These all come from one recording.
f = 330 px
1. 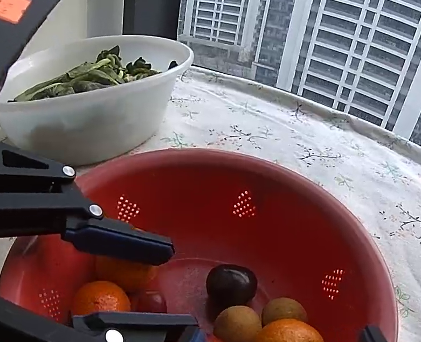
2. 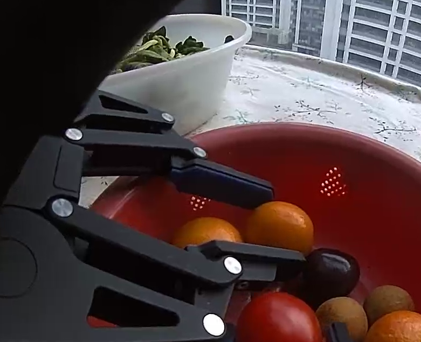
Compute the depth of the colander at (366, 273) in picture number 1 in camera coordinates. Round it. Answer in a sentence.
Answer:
From the lens, the colander at (366, 273) in picture number 1 is about 15 cm away.
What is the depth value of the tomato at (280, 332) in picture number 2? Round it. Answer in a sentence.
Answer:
The distance between the lens and the tomato at (280, 332) in picture number 2 is 10 cm.
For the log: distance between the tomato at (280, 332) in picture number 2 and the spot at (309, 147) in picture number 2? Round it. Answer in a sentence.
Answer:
A string stretched from the tomato at (280, 332) in picture number 2 to the spot at (309, 147) in picture number 2 would measure 12 cm.
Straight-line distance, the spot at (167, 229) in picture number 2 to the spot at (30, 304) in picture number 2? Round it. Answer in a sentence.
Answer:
Measured point to point, the spot at (167, 229) in picture number 2 and the spot at (30, 304) in picture number 2 are 11 cm apart.
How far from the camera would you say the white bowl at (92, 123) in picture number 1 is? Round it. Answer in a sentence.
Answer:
The depth of the white bowl at (92, 123) in picture number 1 is 27 cm.
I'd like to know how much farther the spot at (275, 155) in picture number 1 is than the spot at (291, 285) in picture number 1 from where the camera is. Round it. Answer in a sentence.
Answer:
From the camera, the spot at (275, 155) in picture number 1 is more distant than the spot at (291, 285) in picture number 1 by 15 cm.
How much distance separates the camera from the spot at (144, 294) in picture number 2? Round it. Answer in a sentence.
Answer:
As far as I can tell, the spot at (144, 294) in picture number 2 is 9 cm from the camera.
